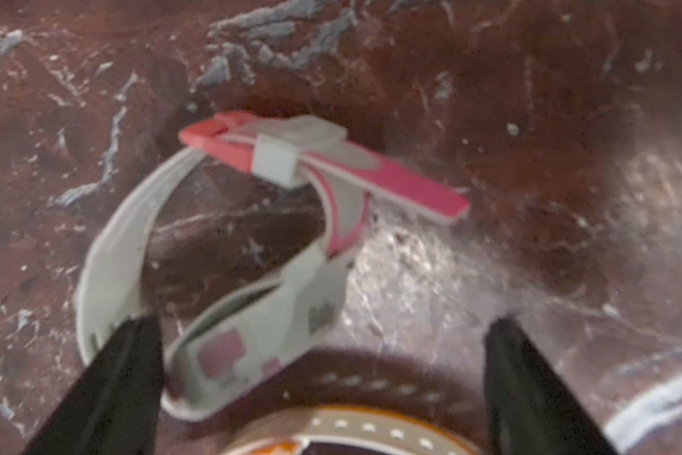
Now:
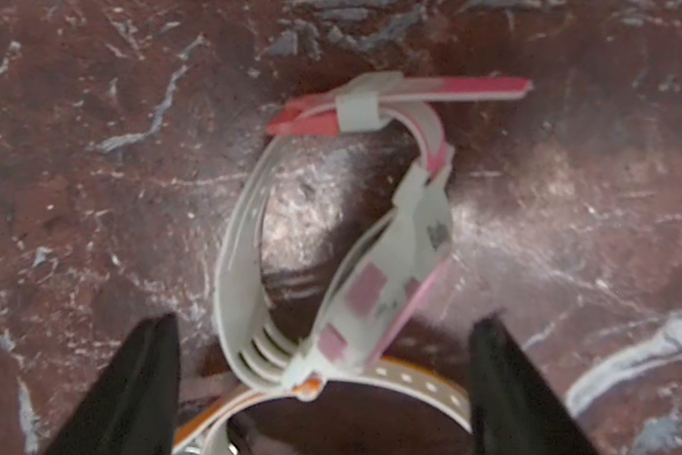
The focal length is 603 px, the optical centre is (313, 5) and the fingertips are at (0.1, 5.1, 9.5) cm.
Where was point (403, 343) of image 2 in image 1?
[397, 392]
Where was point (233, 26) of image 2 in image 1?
[163, 59]
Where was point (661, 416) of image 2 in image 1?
out of view
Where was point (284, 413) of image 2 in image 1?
out of view
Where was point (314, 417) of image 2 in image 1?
out of view
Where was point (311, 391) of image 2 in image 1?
out of view
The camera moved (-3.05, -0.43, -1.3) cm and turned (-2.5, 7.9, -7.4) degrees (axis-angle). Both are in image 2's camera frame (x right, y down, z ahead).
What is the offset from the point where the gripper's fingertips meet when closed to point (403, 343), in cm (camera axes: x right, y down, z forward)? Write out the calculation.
In image 1: (397, 392)
Lens distortion: small
With the camera's turn undone = (397, 392) rotated by (2.5, -7.9, 7.4) degrees = (265, 356)
Shift in x = 265 - 403 = -138 px
Pixels from centre = 265 - 313 = -48 px
Depth = (focal length * move right - pixels from centre * move ahead) / shift = (603 * (-3.05) - (-48) * (-1.3)) / (-138) = (-1839.15 - 62.4) / (-138) = -1901.55 / (-138) = 13.8 cm
Right of the camera ~ 2.1 cm
Down from the camera ~ 7.2 cm
From the fingertips = (right, down, depth) - fingertips = (2.1, 7.2, 13.8) - (0.1, 5.1, 9.5) = (2.0, 2.1, 4.3) cm
Between the fingers? no
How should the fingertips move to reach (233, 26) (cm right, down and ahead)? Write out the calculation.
In image 1: (163, 59)
Lens distortion: small
With the camera's turn undone = (163, 59) rotated by (2.5, -7.9, 7.4) degrees = (67, 8)
Shift in x = 67 - 233 = -166 px
Pixels from centre = 67 - 313 = -246 px
Depth = (focal length * move right - pixels from centre * move ahead) / shift = (603 * (-3.05) - (-246) * (-1.3)) / (-166) = (-1839.15 - 319.8) / (-166) = -2158.95 / (-166) = 13.0 cm
Right of the camera = (x - centre x) * depth / focal length = (233 - 313) * 13.0 / 603 = -1.7 cm
Down from the camera = (y - centre y) * depth / focal length = (26 - 5) * 13.0 / 603 = 0.5 cm
From the fingertips = (right, down, depth) - fingertips = (-1.7, 0.5, 13.0) - (0.1, 5.1, 9.5) = (-1.8, -4.6, 3.5) cm
Between the fingers? no
